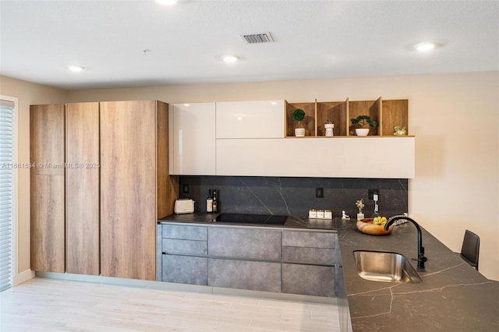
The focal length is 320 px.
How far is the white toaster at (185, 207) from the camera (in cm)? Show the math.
Edges: (173, 206), (194, 206)
Actual span ~ 25.6 cm
Span in pixels = 194 - 173 = 21 px
Depth = focal length * actual span / span in pixels = 320 * 25.6 / 21 = 390.1 cm
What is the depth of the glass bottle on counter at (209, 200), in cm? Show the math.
Edges: (209, 189), (209, 212)
Actual span ~ 29.7 cm
Span in pixels = 212 - 189 = 23 px
Depth = focal length * actual span / span in pixels = 320 * 29.7 / 23 = 413.2 cm
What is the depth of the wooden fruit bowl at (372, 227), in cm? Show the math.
Edges: (356, 222), (392, 230)
Actual span ~ 32.8 cm
Span in pixels = sqrt((392 - 356)**2 + (230 - 222)**2) = 37 px
Depth = focal length * actual span / span in pixels = 320 * 32.8 / 37 = 283.7 cm
